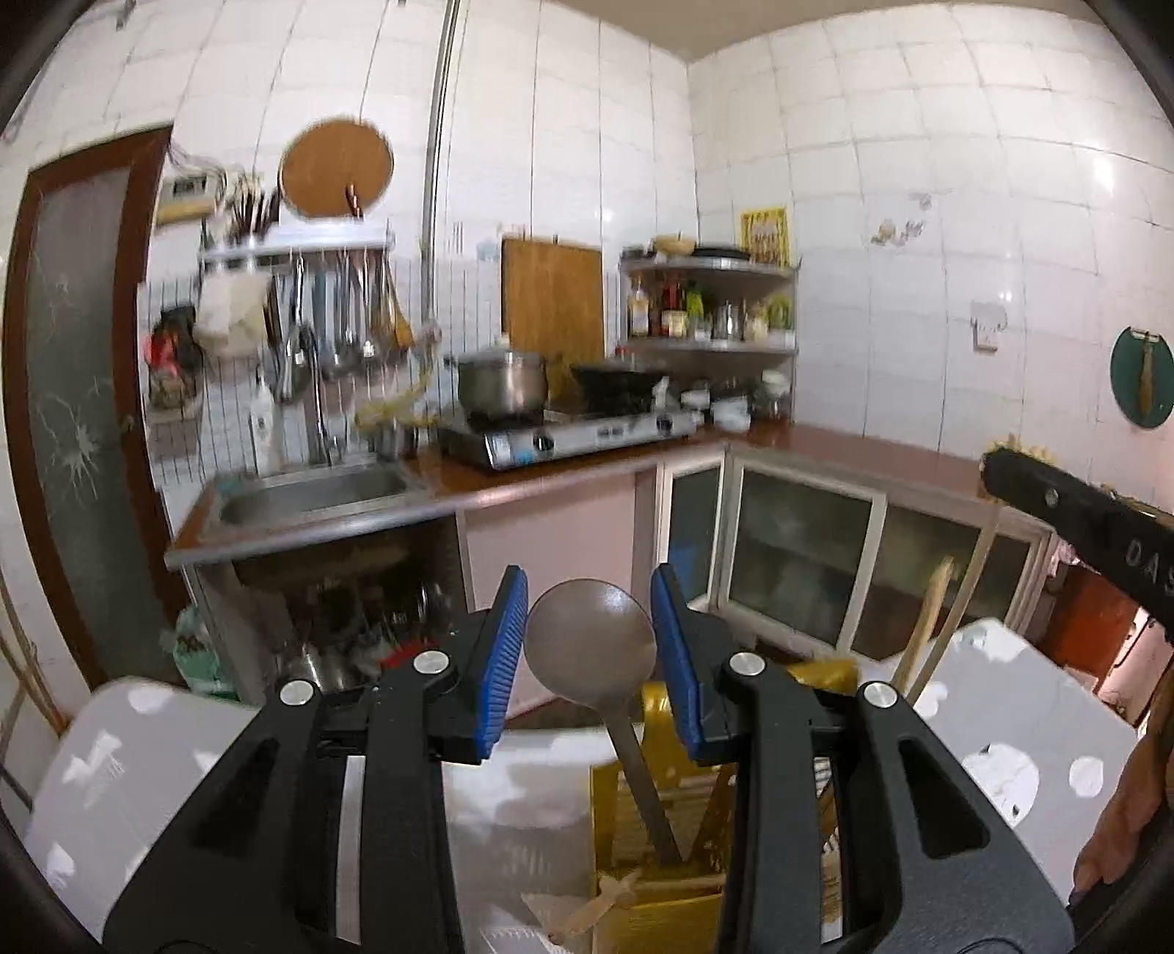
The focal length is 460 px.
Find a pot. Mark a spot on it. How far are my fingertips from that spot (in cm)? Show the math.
Where the fingertips would meet: pixel (586, 586), depth ≈ 13.1 cm
Pot: pixel (499, 382), depth ≈ 112.5 cm
Forward = object depth - fingertip depth = 112.5 - 13.1 = 99.4 cm
Right of the fingertips ≈ -22.2 cm
Down from the fingertips ≈ -25.1 cm
Straight-line distance = √(forward² + right² + down²) = √(99.4² + (-22.2)² + (-25.1)²) = 104.9 cm
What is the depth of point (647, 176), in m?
1.744
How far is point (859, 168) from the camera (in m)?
1.283
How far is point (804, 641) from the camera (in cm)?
129.5
